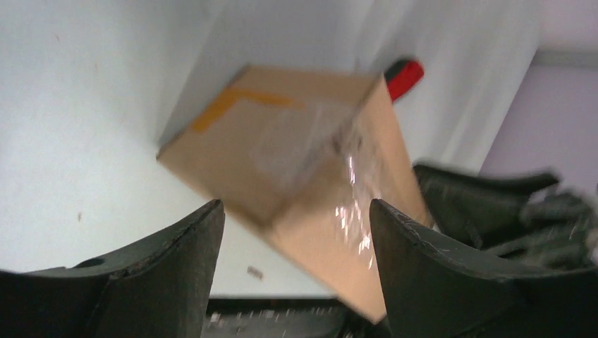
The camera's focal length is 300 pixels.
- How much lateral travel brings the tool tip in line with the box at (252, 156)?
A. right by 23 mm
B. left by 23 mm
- B
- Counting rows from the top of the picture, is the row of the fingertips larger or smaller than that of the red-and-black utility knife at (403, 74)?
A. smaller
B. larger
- B
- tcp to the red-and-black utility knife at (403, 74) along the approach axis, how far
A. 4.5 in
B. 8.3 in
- B
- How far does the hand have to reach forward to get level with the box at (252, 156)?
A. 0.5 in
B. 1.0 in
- B
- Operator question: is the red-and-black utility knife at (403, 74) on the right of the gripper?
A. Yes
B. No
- A
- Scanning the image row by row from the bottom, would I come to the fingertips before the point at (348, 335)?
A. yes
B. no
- B
